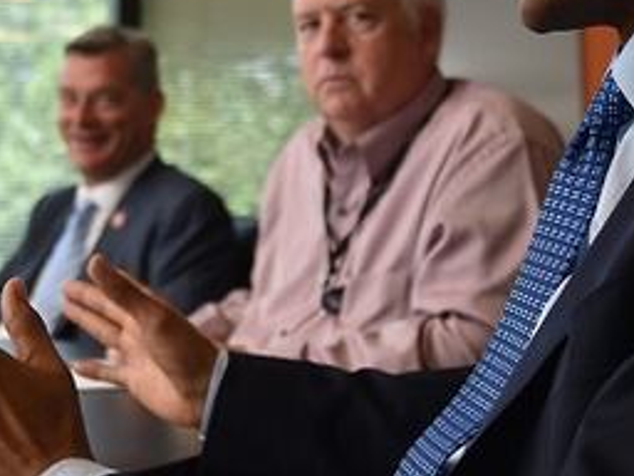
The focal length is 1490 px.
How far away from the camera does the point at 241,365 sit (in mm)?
1607

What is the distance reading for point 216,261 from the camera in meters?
3.37

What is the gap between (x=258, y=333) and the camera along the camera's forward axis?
2.88m

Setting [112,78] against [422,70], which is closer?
[422,70]

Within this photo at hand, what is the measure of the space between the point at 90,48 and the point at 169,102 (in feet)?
3.41

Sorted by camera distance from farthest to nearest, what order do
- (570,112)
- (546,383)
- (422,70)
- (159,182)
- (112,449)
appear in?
1. (570,112)
2. (159,182)
3. (422,70)
4. (112,449)
5. (546,383)

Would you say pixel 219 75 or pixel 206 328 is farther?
pixel 219 75

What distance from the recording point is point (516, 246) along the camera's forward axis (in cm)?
241

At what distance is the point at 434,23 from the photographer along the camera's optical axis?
9.63 ft

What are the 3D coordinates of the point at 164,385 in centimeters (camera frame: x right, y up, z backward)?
(-17, -17, -170)

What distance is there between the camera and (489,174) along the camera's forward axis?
8.14ft

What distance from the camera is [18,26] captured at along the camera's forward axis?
481cm

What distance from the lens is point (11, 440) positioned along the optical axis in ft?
3.52

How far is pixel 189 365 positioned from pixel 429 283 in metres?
0.84

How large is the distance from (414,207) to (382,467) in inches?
41.9

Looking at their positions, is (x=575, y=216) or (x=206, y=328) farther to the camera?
(x=206, y=328)

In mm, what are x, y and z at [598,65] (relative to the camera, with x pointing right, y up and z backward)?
(880, 538, -4610)

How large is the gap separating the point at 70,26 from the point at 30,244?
1.11 metres

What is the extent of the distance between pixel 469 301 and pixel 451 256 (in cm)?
11

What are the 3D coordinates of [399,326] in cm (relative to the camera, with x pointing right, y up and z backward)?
(13, -14, -236)

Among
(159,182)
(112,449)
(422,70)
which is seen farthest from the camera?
(159,182)

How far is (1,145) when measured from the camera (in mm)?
4793

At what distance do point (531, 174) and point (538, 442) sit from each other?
57.7 inches
